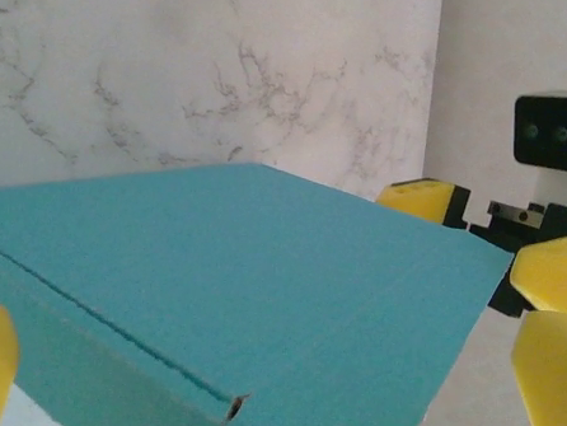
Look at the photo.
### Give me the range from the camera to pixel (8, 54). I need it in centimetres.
Its depth is about 16.7 centimetres.

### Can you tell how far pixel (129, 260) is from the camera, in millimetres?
Its depth is about 145 millimetres.

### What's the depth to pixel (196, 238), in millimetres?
It's 172 millimetres away.

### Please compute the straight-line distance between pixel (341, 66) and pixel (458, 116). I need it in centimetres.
33.0 centimetres

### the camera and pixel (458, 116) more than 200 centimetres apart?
no

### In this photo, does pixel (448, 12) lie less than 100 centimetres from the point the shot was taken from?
yes

